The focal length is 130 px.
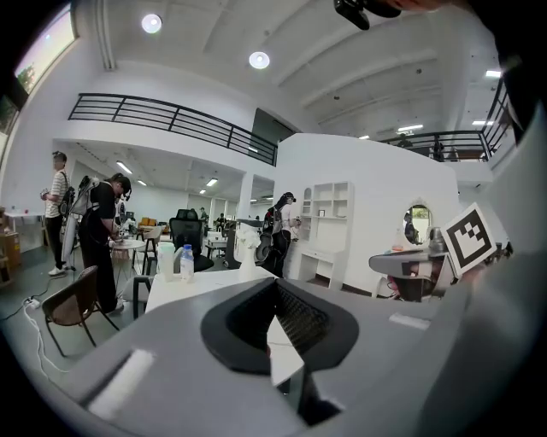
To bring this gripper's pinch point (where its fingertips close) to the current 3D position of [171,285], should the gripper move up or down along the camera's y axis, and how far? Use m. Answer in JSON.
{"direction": "down", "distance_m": 0.285}

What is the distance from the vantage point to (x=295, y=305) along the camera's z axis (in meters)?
0.078

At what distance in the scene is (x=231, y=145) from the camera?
10.701 feet

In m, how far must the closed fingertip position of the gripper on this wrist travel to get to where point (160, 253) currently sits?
0.665

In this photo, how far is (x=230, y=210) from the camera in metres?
5.624

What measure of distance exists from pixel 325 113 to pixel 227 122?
4.114 metres

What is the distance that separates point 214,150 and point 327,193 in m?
2.846

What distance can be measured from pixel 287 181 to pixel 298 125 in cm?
280.1

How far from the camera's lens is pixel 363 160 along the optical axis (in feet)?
6.450

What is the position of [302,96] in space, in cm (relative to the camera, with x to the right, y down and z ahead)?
(122.6, -484.7, 407.1)

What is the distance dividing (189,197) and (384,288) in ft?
22.265

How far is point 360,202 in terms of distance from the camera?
197.6 centimetres

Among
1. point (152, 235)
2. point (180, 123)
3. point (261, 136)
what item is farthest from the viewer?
point (261, 136)

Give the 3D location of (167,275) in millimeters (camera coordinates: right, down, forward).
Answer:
(-524, 300, 505)

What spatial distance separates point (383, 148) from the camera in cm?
169.2

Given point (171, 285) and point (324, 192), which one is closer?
point (171, 285)

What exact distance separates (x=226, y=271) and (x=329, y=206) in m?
2.231

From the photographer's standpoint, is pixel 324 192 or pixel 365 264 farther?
pixel 324 192

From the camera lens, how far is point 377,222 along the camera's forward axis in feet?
5.666

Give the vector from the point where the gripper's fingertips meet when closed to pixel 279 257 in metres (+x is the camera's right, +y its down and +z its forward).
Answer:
(0.130, 0.680, 2.074)

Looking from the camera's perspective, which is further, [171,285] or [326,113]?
[326,113]

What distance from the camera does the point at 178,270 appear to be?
2.916 ft

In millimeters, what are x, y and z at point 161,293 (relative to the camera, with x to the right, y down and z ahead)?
(-475, 337, 405)

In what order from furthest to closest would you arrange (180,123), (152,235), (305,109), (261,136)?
1. (305,109)
2. (261,136)
3. (180,123)
4. (152,235)

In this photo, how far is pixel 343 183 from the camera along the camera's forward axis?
2.129m

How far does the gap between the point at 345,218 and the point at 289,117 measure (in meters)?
4.295

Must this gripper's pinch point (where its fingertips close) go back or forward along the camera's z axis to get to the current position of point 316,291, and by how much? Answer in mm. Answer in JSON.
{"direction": "back", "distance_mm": 29}
